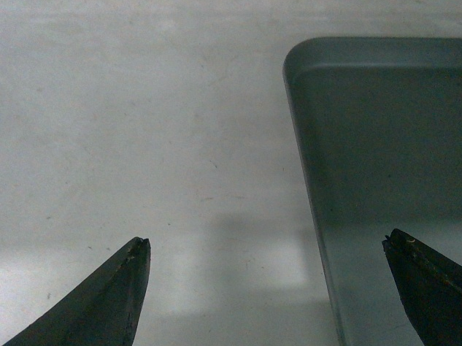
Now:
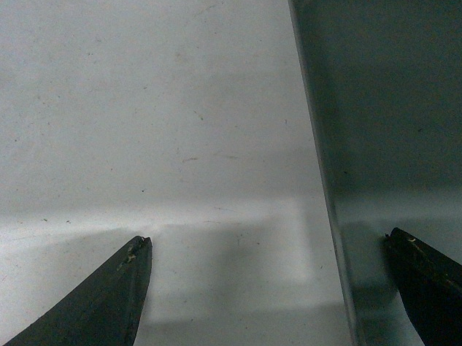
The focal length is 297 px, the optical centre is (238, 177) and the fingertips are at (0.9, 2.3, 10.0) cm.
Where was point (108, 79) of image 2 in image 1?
[141, 134]
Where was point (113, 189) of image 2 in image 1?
[144, 222]
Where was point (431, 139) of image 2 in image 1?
[399, 183]
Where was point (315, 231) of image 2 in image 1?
[311, 264]
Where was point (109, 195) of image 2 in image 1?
[141, 228]
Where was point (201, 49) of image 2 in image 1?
[214, 111]
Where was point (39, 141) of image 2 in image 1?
[85, 183]
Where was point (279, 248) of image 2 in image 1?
[280, 271]
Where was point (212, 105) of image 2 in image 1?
[224, 156]
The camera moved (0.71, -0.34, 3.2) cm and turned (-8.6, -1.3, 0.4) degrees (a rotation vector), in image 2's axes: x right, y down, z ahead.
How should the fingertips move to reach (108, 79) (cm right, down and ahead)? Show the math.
Match in image 1: (141, 134)
Lens distortion: small
With the camera's turn undone = (141, 134) rotated by (8.6, 1.3, -0.4) degrees = (145, 88)
Disparity in x = 145 - 108 = 37 px
Pixels from centre = 145 - 238 = -93 px
Depth = (focal length * move right - pixels from centre * move ahead) / disparity = (297 * 0.71 - (-93) * 3.2) / 37 = (210.87 - (-297.6)) / 37 = 508.47 / 37 = 13.7 cm
Right of the camera = (x - centre x) * depth / focal length = (108 - 238) * 13.7 / 297 = -6.0 cm
Down from the camera = (y - centre y) * depth / focal length = (79 - 177) * 13.7 / 297 = -4.5 cm
From the fingertips = (right, down, depth) - fingertips = (-6.0, -4.5, 13.7) - (0.9, 2.3, 10.0) = (-6.9, -6.8, 3.7) cm
Between the fingers? no
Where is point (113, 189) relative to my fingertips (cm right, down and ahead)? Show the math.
Match in image 1: (144, 222)
Lens distortion: small
With the camera's turn undone = (144, 222) rotated by (8.6, 1.3, -0.4) degrees = (153, 178)
Disparity in x = 153 - 113 = 40 px
Pixels from centre = 153 - 238 = -85 px
Depth = (focal length * move right - pixels from centre * move ahead) / disparity = (297 * 0.71 - (-85) * 3.2) / 40 = (210.87 - (-272)) / 40 = 482.87 / 40 = 12.1 cm
Right of the camera = (x - centre x) * depth / focal length = (113 - 238) * 12.1 / 297 = -5.1 cm
Down from the camera = (y - centre y) * depth / focal length = (189 - 177) * 12.1 / 297 = 0.5 cm
From the fingertips = (right, down, depth) - fingertips = (-5.1, 0.5, 12.1) - (0.9, 2.3, 10.0) = (-6.0, -1.8, 2.1) cm
Between the fingers? no
